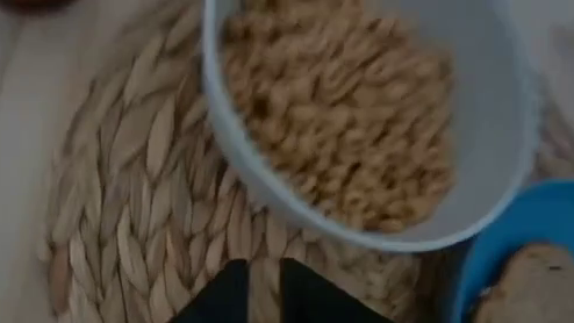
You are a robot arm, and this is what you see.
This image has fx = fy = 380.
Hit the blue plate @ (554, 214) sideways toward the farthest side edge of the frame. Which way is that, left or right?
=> left
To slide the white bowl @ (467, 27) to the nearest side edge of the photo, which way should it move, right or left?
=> right
